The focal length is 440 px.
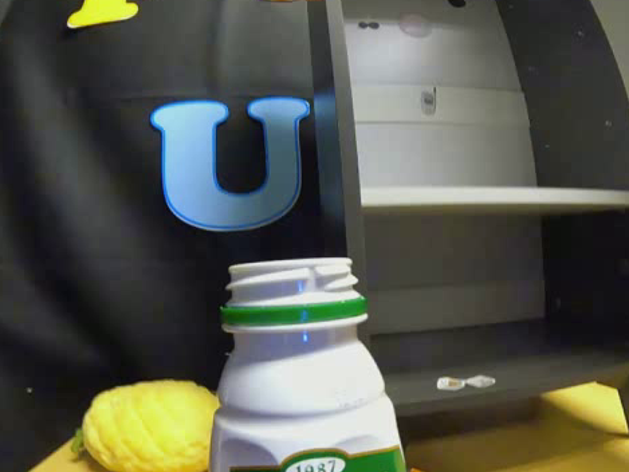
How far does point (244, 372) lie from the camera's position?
0.10 meters

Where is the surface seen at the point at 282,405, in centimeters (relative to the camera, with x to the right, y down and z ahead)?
(-0.7, 4.4, 9.0)

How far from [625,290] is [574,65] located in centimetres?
37.4

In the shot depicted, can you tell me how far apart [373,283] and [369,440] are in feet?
1.82

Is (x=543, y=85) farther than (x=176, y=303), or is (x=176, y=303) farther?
(x=176, y=303)

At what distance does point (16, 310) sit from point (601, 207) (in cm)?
103.3

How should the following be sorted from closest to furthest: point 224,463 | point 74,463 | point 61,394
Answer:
point 224,463, point 74,463, point 61,394

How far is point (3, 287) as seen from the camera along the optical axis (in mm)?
739

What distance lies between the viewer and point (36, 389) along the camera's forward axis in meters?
0.74

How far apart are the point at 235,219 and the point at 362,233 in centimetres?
48.8

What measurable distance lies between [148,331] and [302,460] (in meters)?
0.78

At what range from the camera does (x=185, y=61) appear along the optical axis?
0.84 metres

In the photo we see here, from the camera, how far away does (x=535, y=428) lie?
460mm

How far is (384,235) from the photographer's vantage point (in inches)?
25.30

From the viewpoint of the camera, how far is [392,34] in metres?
0.68

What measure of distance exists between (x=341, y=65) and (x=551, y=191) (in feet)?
0.79

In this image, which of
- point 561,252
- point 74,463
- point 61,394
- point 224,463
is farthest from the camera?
point 61,394

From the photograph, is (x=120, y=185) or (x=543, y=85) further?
(x=120, y=185)

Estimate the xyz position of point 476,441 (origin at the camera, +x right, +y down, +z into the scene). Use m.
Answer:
(0.206, 0.288, 0.452)

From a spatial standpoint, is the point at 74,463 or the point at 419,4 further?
the point at 419,4

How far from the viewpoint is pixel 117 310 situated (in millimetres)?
772

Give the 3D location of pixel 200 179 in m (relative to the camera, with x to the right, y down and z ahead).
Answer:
(-0.223, -0.130, 0.816)

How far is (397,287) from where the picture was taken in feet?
2.10
